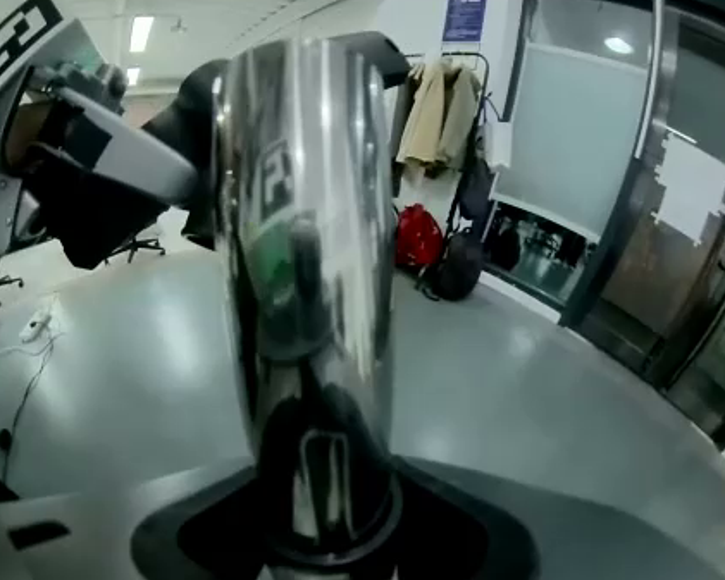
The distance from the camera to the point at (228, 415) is 70 cm.
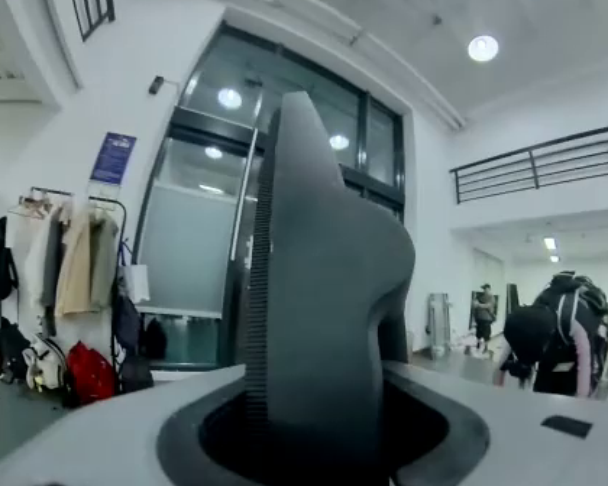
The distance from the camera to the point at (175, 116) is 202 cm.
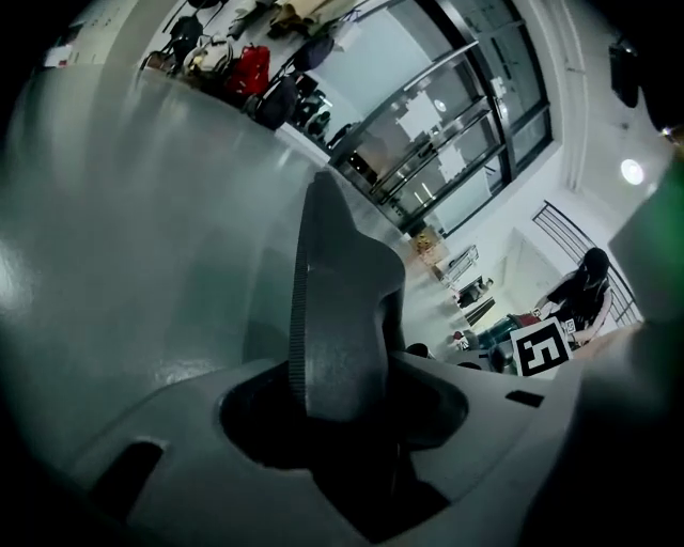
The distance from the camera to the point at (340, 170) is 189 cm.
